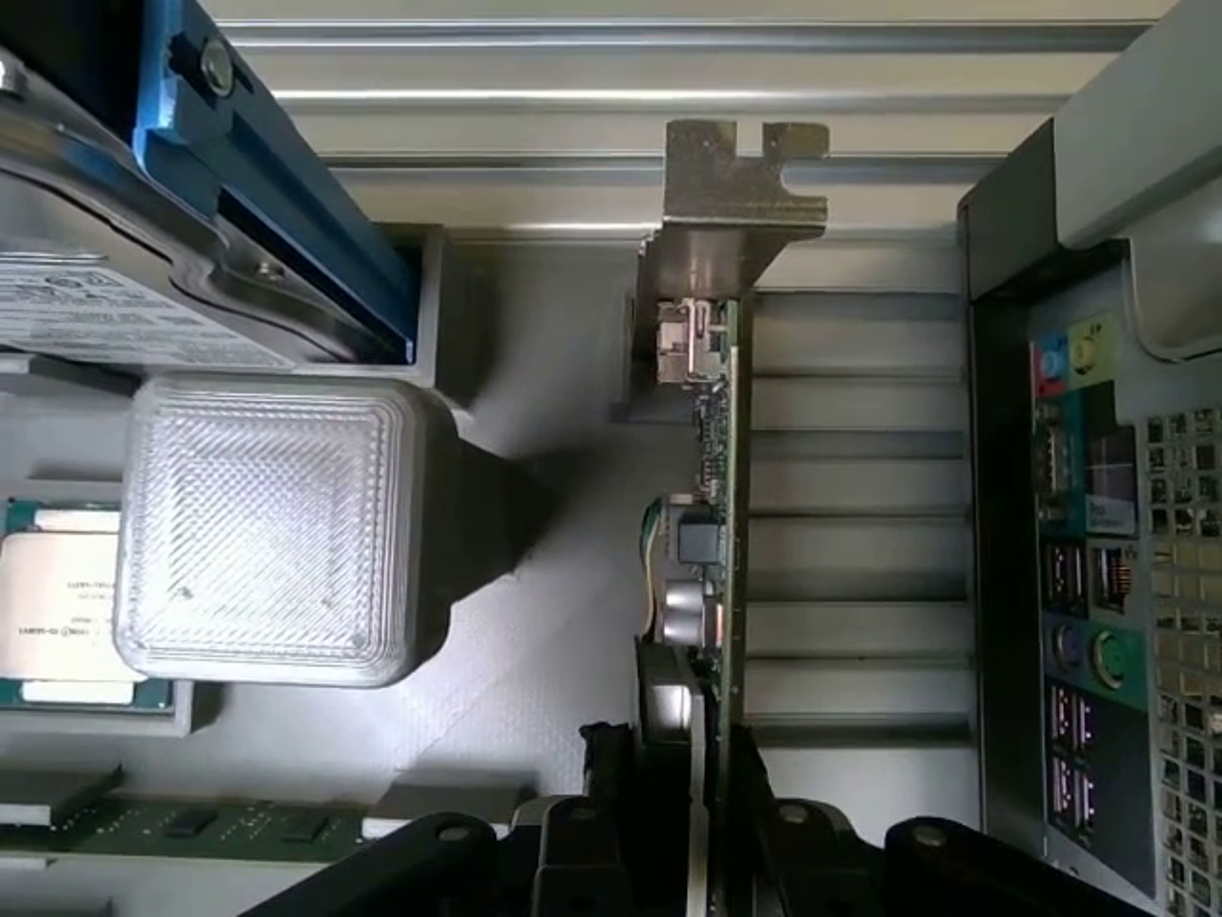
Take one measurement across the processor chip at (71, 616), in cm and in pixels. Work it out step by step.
Physical size: about 3.8 cm
Endpoints: (71, 532), (71, 681)
Size in pixels = 681 - 532 = 149 px
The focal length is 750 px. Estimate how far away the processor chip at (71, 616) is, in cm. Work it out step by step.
Depth = focal length * physical size / size in pixels = 750 * 3.8 / 149 = 19.1 cm
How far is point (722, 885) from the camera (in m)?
0.12
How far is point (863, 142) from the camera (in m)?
0.22
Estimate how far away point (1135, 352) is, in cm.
15.7
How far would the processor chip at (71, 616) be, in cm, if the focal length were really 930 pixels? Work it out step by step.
Depth = focal length * physical size / size in pixels = 930 * 3.8 / 149 = 23.7 cm
